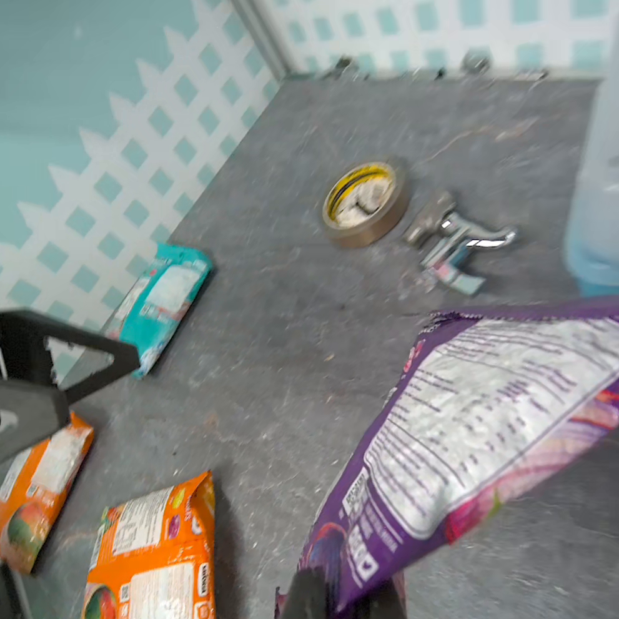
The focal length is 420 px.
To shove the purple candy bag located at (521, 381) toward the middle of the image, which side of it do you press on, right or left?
right
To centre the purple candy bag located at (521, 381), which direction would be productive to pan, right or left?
right
